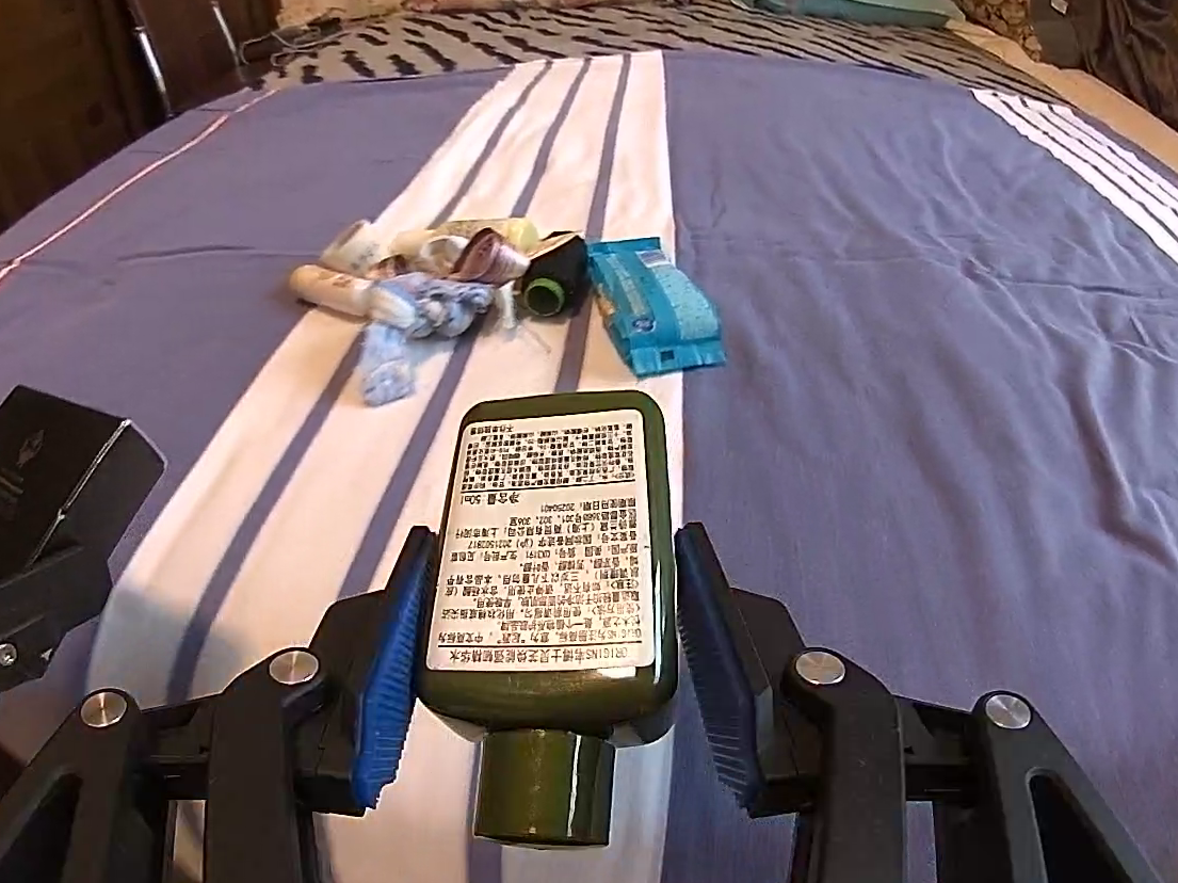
> Toward the white printed label, does the blue wipes pack need to move up or down in the image?
[A] up [B] down
[B] down
> which way does the green bottle move in the image to get to the blue wipes pack, up or down?
[A] down [B] up
[B] up
> Is the white printed label a place that the blue wipes pack reaches by moving closer to the camera or farther from the camera?
[A] closer [B] farther
[A] closer
> Estimate the width of the white printed label: is it below 2 centimeters?
[A] Yes [B] No
[B] No
> Is the green bottle closer to the camera than the blue wipes pack? Choose closer if so, farther if not.
[A] closer [B] farther
[A] closer
